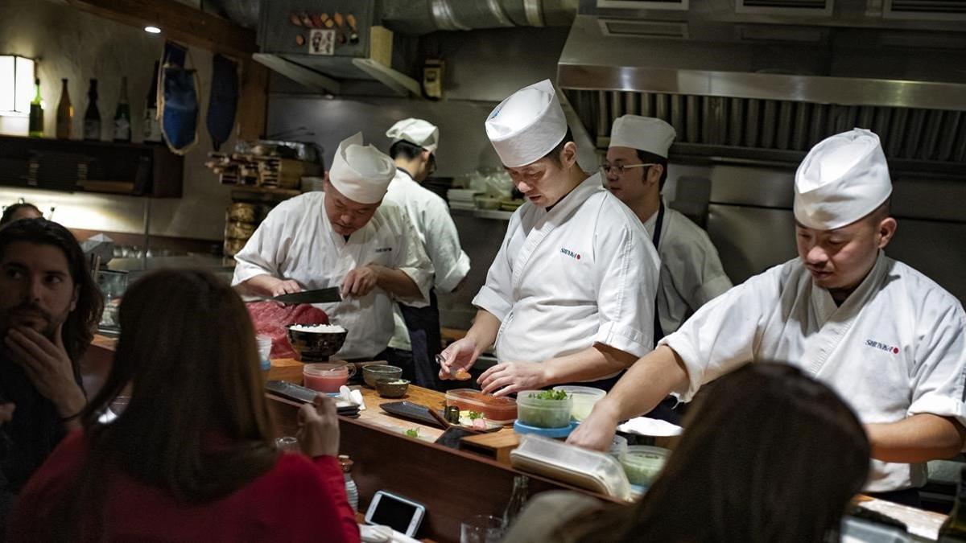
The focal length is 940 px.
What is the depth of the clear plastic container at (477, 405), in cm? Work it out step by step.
Opposite edges: (445, 397), (517, 413)
Actual size ≈ 21.0 cm
Size in pixels = √((517 − 445)² + (413 − 397)²) = 74 px
Distance from the camera = focal length × actual size / size in pixels = 940 × 21.0 / 74 = 266.8 cm
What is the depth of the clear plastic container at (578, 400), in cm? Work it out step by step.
Opposite edges: (555, 389), (602, 389)
Actual size ≈ 12.5 cm
Size in pixels = 602 − 555 = 47 px
Distance from the camera = focal length × actual size / size in pixels = 940 × 12.5 / 47 = 250.0 cm
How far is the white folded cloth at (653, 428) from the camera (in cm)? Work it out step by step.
Opposite edges: (618, 425), (680, 433)
Actual size ≈ 15.4 cm
Size in pixels = √((680 − 618)² + (433 − 425)²) = 63 px
Distance from the camera = focal length × actual size / size in pixels = 940 × 15.4 / 63 = 229.8 cm
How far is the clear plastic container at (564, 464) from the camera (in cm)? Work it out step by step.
Opposite edges: (511, 451), (631, 491)
Actual size ≈ 26.5 cm
Size in pixels = √((631 − 511)² + (491 − 451)²) = 126 px
Distance from the camera = focal length × actual size / size in pixels = 940 × 26.5 / 126 = 197.7 cm
